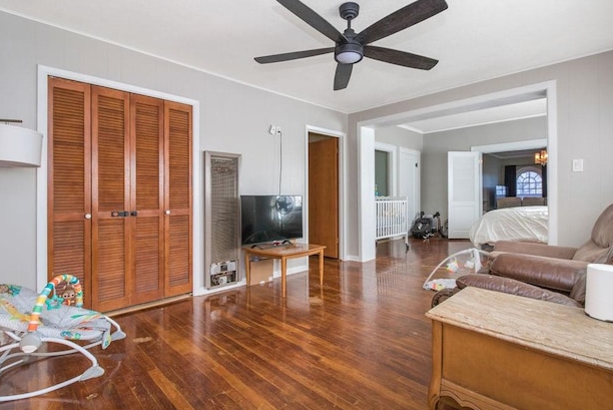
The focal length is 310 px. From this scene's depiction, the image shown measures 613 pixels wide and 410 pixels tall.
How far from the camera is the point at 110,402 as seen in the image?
1675 mm

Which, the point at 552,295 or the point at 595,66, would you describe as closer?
the point at 552,295

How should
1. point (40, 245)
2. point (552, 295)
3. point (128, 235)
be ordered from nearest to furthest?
point (552, 295), point (40, 245), point (128, 235)

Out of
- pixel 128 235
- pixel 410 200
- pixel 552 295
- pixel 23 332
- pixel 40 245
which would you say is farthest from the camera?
pixel 410 200

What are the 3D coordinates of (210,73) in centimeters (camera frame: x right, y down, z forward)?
(-110, -151, 360)

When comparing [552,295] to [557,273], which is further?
[557,273]

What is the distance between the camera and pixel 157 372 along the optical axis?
196 centimetres

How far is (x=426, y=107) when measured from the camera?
14.0ft

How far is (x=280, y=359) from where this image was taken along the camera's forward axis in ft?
6.87

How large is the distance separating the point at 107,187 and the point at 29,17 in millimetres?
1442

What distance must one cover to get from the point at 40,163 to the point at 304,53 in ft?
6.93

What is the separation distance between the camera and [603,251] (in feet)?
6.65

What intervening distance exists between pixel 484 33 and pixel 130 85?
10.8 ft

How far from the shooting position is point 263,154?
4123mm

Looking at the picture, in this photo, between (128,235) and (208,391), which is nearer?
(208,391)

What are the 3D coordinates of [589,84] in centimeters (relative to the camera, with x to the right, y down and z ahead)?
(287, -122, 311)

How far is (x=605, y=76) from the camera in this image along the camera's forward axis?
3.04m

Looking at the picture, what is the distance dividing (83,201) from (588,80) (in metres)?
5.00

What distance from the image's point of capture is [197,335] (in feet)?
8.15

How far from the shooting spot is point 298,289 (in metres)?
3.73

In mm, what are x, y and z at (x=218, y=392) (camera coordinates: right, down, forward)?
(-492, 1054, 1750)

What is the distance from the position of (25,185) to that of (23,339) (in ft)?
4.55

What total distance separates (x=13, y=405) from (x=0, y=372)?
1.44 feet
